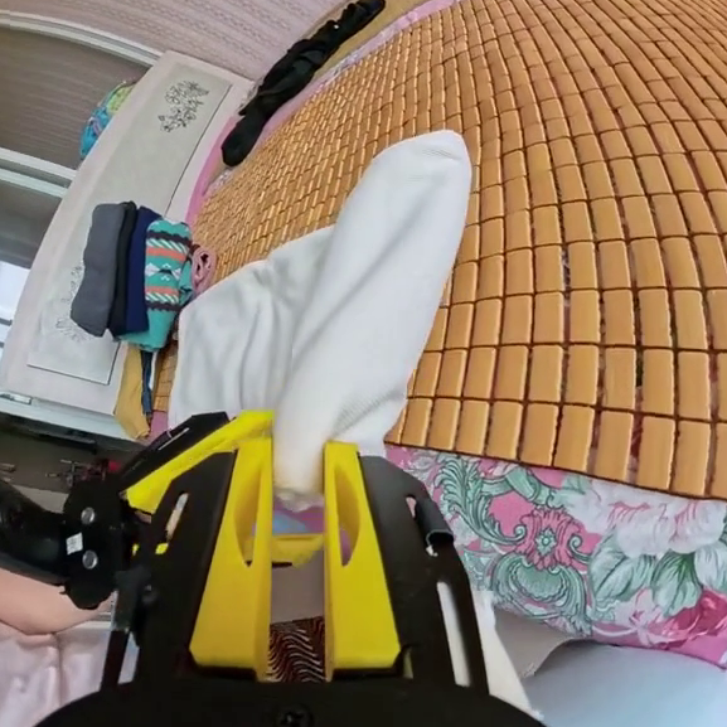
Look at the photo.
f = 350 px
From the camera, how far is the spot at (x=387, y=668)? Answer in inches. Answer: 1.9
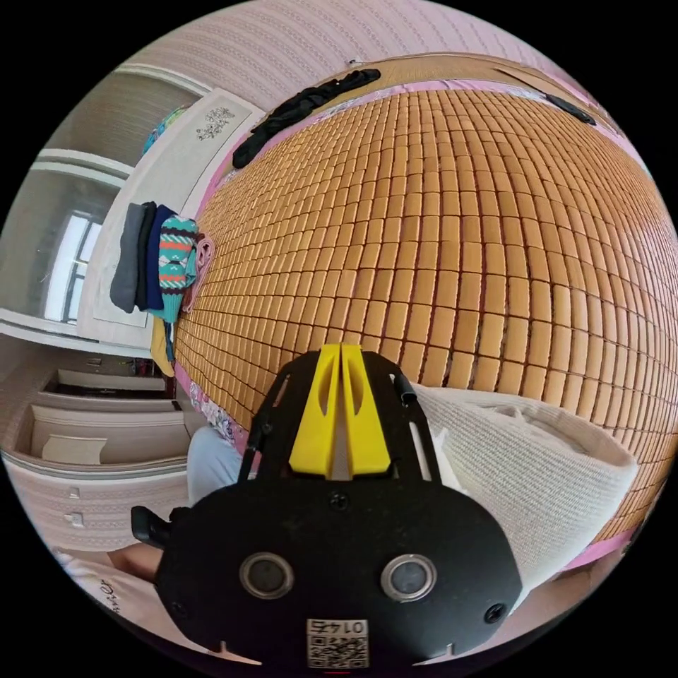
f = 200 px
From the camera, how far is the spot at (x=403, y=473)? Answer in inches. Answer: 2.2
